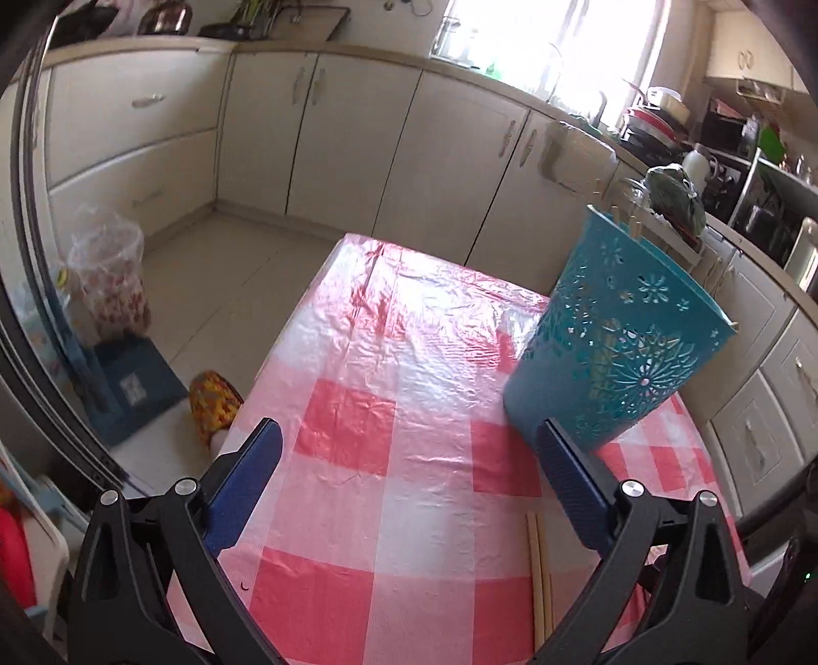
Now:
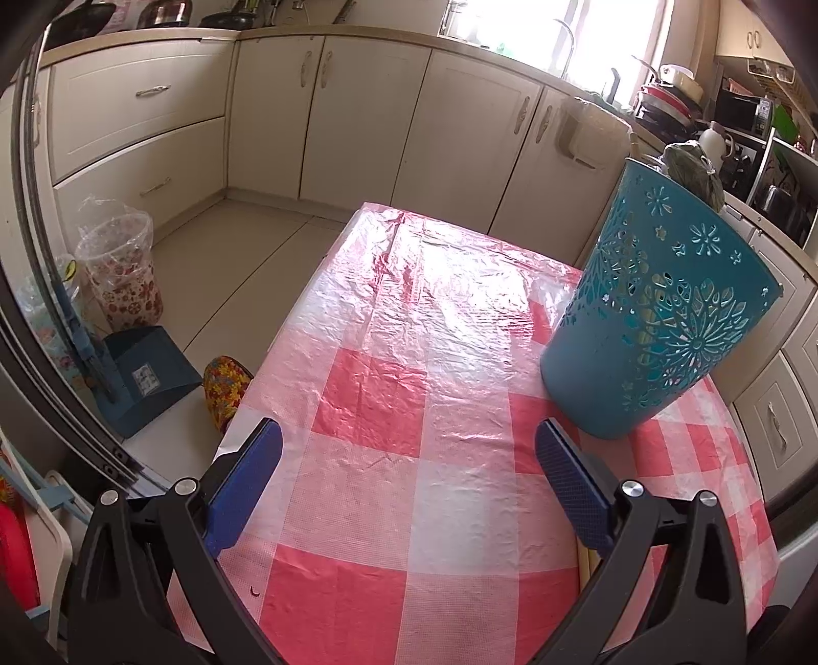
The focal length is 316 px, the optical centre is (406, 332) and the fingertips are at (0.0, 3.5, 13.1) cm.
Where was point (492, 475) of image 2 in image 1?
[451, 493]
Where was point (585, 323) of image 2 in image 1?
[542, 359]
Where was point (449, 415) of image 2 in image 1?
[414, 439]
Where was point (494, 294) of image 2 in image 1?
[463, 326]
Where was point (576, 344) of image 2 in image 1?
[534, 376]
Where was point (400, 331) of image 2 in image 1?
[372, 363]
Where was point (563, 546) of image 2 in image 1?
[516, 557]
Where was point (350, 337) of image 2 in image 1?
[328, 368]
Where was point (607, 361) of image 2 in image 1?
[561, 394]
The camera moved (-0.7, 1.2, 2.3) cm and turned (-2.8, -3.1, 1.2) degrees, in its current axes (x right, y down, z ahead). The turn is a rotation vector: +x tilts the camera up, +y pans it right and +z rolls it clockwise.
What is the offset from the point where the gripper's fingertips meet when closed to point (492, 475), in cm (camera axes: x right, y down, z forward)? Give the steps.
In image 1: (451, 493)
Lens distortion: too large to triangulate
Estimated depth ≈ 14.7 cm
Right of the camera ≈ 4.4 cm
Down from the camera ≈ 7.4 cm
Offset = (right, down, depth) - fingertips = (4.4, 7.4, 14.7) - (0.0, 3.5, 13.1) = (4.4, 3.9, 1.6) cm
Between the fingers? no
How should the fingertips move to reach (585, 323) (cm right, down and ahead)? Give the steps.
In image 1: (542, 359)
Lens distortion: too large to triangulate
Estimated depth ≈ 16.9 cm
Right of the camera ≈ 10.8 cm
Down from the camera ≈ -0.6 cm
Offset = (right, down, depth) - fingertips = (10.8, -0.6, 16.9) - (0.0, 3.5, 13.1) = (10.8, -4.1, 3.8) cm
Between the fingers? no
